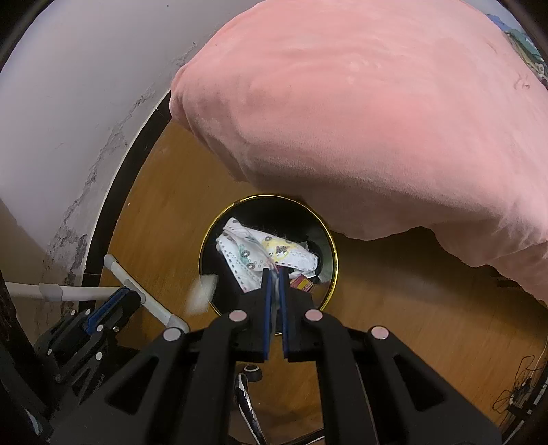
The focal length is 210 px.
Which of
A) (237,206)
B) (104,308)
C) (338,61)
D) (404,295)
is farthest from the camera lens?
(404,295)

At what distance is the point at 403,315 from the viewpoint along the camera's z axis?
0.515m

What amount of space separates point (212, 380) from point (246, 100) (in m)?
0.277

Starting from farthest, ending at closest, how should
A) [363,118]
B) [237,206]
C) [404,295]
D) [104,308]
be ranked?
[404,295], [237,206], [363,118], [104,308]

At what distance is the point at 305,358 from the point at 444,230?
13.85 inches

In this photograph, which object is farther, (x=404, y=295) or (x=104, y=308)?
(x=404, y=295)

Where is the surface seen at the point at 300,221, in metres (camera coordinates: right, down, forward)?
(0.046, -0.006, 0.389)

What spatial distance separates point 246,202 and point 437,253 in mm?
604

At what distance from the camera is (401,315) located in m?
0.516

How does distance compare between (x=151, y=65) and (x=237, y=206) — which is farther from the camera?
(x=151, y=65)

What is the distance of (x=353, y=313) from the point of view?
550 millimetres

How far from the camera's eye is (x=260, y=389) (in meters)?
0.543

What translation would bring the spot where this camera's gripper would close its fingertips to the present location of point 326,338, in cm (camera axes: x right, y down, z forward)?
(1.8, 0.7, -5.9)

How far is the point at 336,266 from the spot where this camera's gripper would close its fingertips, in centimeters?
23.5

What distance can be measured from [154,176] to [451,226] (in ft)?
3.212

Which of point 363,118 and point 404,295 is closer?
point 363,118

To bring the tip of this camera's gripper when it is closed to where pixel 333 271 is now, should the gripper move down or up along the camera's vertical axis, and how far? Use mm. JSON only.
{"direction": "down", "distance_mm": 42}

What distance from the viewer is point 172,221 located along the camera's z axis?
715 mm

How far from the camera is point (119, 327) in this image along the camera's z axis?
12.2 centimetres

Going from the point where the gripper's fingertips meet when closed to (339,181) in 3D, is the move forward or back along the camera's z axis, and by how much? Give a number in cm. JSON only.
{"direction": "forward", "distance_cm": 9.6}

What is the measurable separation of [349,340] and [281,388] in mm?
674

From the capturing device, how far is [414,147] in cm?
17.2

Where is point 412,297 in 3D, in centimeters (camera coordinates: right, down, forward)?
(42.2, 22.2, 51.9)

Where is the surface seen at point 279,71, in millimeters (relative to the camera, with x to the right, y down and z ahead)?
(5, -200, 222)

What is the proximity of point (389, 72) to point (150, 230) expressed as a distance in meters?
0.870

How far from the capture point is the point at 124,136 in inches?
26.12

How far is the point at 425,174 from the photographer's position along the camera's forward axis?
171 mm
